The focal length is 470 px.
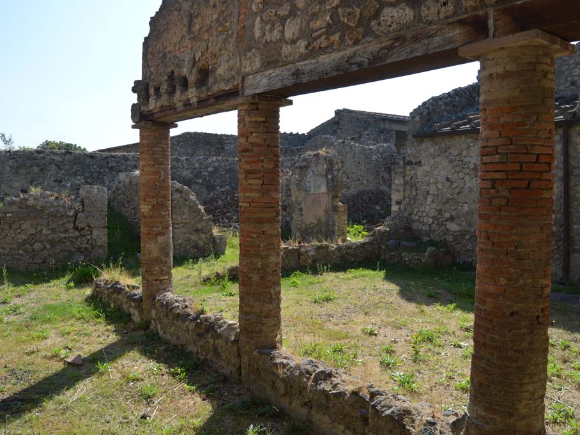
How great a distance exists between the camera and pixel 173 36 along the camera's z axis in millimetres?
6580

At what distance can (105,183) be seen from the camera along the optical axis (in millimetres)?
16368

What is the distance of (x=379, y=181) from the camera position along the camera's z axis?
2064 centimetres

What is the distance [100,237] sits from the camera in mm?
11859

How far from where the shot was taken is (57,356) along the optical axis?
6314 mm

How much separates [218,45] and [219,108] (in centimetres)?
78

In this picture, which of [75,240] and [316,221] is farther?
[316,221]

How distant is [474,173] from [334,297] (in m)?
5.18

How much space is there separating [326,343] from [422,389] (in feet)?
5.41

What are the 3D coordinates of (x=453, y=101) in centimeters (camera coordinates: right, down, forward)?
(484, -345, 1403)

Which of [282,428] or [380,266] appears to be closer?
[282,428]

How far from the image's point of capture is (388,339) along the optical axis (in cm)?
667

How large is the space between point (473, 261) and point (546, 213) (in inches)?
361

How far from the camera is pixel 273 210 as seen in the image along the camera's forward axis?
5.19 metres

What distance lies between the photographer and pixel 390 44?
3.66m

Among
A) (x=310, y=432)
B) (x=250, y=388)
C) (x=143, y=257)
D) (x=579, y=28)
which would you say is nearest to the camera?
(x=579, y=28)

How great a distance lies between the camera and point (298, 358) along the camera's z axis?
5.03m

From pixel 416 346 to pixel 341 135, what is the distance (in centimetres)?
2150

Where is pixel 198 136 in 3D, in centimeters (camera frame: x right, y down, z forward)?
(-454, -401, 2310)

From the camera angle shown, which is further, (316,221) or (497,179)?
(316,221)

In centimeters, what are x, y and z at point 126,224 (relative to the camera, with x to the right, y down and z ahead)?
(-460, 20, 1306)

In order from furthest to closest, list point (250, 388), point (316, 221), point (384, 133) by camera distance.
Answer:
point (384, 133) → point (316, 221) → point (250, 388)

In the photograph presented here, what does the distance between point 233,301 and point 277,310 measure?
11.6 feet
